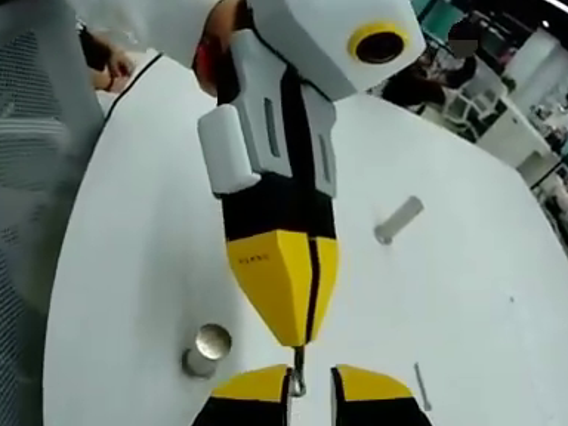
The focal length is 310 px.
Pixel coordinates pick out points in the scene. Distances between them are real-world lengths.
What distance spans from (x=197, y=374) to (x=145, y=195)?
160 millimetres

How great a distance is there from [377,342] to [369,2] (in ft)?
0.865

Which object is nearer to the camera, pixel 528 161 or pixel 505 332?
pixel 505 332

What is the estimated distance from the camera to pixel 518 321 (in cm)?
37.0

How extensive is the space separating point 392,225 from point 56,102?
375 mm

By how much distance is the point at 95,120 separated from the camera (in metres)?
0.286

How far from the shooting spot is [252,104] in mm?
109

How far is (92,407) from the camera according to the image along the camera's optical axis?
0.472ft

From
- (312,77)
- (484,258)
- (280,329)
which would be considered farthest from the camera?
(484,258)

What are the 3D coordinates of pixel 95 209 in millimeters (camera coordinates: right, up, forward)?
(-161, 5, 232)

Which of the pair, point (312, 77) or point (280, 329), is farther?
point (312, 77)

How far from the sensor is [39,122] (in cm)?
21.4

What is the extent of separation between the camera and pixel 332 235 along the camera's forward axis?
14.6 cm

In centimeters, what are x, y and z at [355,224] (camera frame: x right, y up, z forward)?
(8.1, -1.2, 34.8)

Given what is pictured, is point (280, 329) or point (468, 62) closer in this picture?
point (280, 329)

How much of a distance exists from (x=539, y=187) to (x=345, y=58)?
435.0 centimetres

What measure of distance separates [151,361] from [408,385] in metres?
0.223

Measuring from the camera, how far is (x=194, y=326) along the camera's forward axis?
0.691 feet

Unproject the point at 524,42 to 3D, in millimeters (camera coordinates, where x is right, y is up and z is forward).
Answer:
(4189, 3127, 3684)

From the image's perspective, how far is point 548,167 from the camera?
2.693m

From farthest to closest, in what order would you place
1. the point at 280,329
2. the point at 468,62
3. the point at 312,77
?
the point at 468,62
the point at 312,77
the point at 280,329

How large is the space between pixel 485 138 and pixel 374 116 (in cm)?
319.6

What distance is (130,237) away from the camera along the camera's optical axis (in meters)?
0.233
